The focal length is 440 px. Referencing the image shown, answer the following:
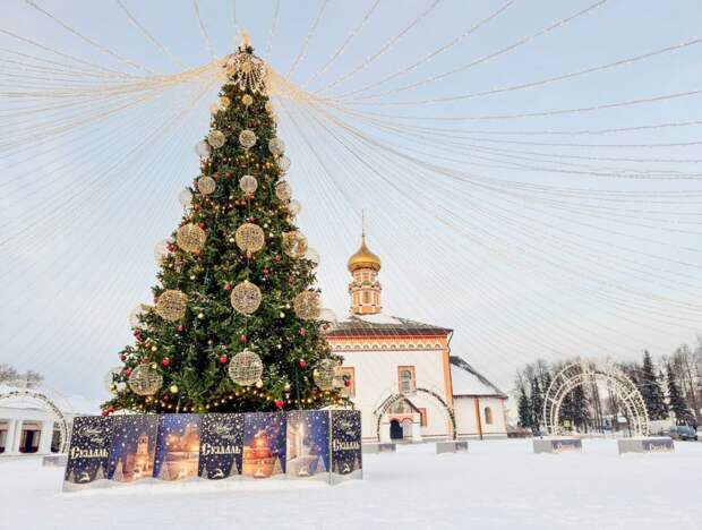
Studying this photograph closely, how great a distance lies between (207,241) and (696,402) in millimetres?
59813

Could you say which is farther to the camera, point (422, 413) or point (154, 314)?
point (422, 413)

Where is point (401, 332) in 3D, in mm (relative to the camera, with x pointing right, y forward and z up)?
(3759, 32938, -5027)

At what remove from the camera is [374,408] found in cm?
3114

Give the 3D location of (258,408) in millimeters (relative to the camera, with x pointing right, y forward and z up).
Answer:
(-1854, 8867, -2877)

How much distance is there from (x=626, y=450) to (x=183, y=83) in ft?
61.1

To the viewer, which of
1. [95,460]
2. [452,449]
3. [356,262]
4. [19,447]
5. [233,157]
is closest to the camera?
[95,460]

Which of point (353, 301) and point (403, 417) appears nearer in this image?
point (403, 417)

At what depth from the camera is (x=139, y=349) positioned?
29.2 feet

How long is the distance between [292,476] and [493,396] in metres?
29.2

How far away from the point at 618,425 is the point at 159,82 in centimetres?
5646

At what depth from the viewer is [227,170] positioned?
10234 mm

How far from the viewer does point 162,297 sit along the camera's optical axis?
846 centimetres

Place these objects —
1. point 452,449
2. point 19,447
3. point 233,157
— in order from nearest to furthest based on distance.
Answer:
point 233,157 < point 452,449 < point 19,447

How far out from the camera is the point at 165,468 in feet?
26.7

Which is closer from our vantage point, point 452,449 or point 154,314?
point 154,314

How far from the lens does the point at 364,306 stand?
121ft

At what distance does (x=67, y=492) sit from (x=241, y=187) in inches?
257

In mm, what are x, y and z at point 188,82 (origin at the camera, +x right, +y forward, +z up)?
(-3528, 9586, 3971)

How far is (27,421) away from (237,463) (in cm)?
2809

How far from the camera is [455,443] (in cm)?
1920

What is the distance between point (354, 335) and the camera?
32.4 metres

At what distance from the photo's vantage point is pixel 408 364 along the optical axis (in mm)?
32312
